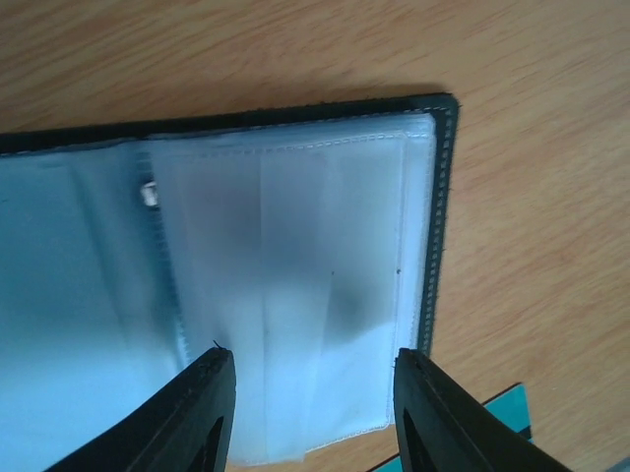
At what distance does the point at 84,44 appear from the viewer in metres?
0.08

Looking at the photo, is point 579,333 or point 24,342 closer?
point 24,342

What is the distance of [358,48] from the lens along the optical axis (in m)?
0.09

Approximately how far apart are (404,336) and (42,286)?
9.6 centimetres

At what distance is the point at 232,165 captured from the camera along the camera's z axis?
0.267ft

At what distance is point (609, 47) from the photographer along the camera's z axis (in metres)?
0.11

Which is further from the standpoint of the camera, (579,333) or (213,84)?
(579,333)

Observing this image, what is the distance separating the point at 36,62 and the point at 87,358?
6.7cm

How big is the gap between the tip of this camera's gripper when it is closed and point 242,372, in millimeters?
20

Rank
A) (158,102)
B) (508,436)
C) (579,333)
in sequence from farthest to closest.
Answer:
(579,333) → (158,102) → (508,436)

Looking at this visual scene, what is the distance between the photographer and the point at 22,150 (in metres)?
0.08

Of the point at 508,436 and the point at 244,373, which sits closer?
the point at 508,436

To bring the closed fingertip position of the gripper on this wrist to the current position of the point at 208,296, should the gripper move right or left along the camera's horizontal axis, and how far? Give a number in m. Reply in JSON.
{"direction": "left", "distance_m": 0.025}

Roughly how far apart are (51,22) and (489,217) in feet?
0.42

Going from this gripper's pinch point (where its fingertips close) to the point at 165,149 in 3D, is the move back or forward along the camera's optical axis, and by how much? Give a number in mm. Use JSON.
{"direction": "back", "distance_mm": 17}

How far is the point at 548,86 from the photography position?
0.11 m

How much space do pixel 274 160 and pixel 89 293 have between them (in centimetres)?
5.2

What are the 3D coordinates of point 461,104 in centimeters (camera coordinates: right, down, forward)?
(4.2, -3.6, 10.7)

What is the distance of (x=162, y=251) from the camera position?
8.7 cm

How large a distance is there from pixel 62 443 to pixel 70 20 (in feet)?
0.34

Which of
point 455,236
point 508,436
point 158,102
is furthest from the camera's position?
point 455,236

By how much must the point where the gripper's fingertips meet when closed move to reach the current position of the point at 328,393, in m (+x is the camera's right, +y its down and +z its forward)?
(0.004, 0.013, 0.017)

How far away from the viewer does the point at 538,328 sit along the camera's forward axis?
161 millimetres

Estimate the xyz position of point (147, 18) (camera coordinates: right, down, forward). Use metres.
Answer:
(-0.034, -0.044, 0.078)

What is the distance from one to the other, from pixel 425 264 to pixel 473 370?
0.07m

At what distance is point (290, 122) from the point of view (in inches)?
3.58

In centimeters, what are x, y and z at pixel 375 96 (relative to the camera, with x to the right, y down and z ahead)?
(1.6, -3.5, 9.9)
